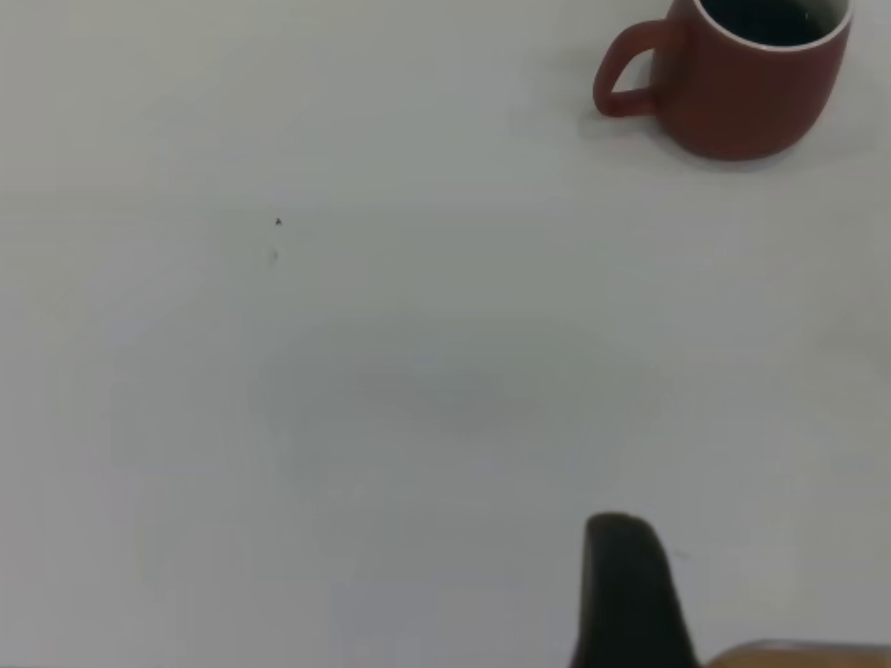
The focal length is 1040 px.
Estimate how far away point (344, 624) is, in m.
0.464
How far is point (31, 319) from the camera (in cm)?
53.2
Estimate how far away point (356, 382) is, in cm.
51.4
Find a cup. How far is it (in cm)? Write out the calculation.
Pixel: (743, 55)
Opposite edges: (668, 11), (833, 85)
Size in pixels = √((833 − 668)² + (85 − 11)²) = 181 px
Actual size ≈ 9.0 cm
Depth = focal length × actual size / size in pixels = 1040 × 9.0 / 181 = 51.7 cm
